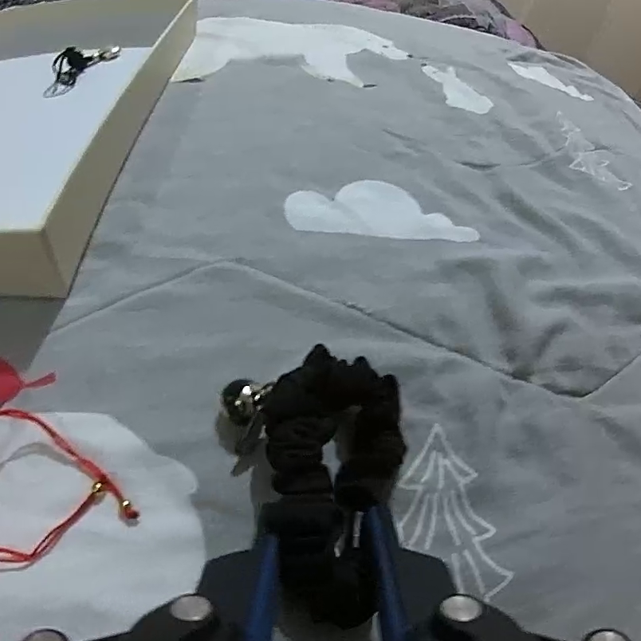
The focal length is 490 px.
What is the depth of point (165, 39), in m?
0.200
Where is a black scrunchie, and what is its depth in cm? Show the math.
Pixel: (305, 402)
Endpoints: (332, 622), (334, 358)
Size in the image = √((334 - 332)² + (622 - 358)²) = 264 px
Real size ≈ 7.0 cm
Depth = focal length · real size / size in the image = 490 · 7.0 / 264 = 13.0 cm
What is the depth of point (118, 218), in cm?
17.5
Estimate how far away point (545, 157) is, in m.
0.245
